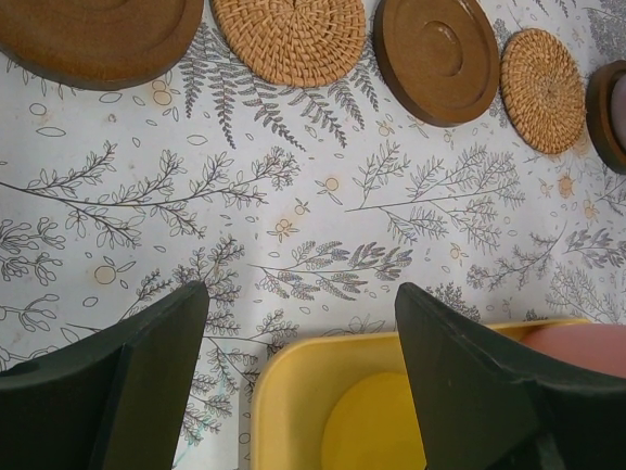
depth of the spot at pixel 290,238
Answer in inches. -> 9.5 in
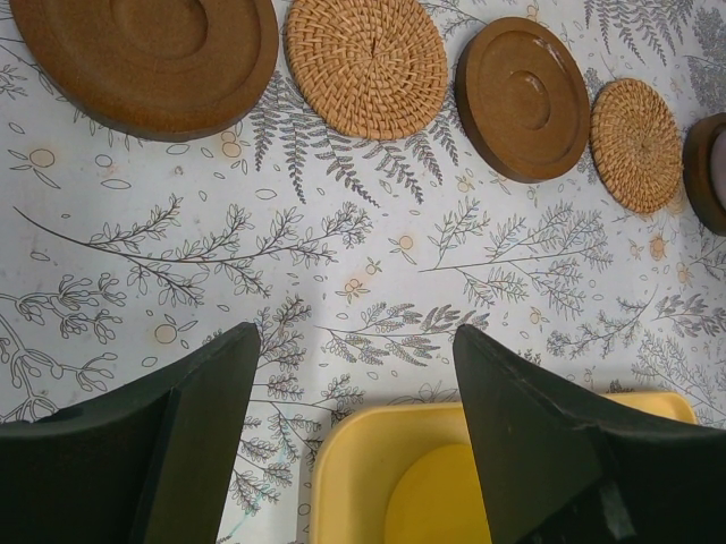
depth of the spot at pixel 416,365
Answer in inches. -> 9.9 in
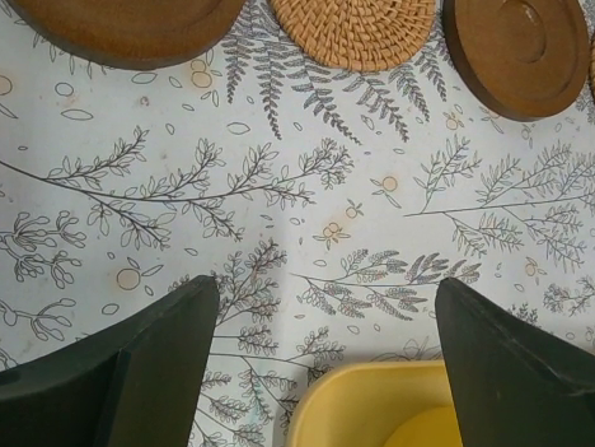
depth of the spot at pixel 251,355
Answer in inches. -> 8.8 in
